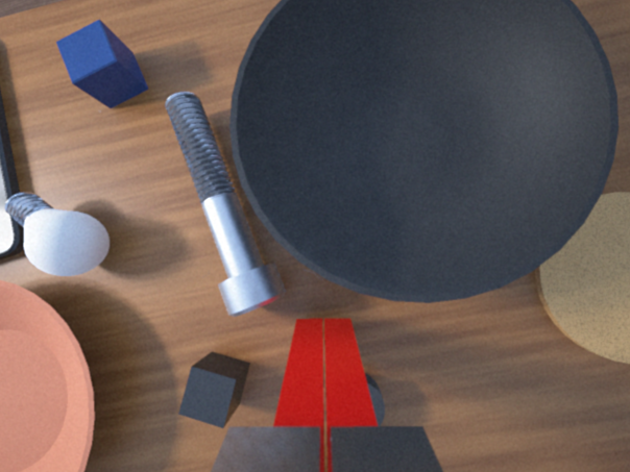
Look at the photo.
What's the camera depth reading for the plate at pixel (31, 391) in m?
0.17 m

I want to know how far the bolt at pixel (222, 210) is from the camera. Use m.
0.15 m

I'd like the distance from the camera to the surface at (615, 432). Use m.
0.15 m

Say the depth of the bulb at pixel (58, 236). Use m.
0.15 m

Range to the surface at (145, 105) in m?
0.18 m

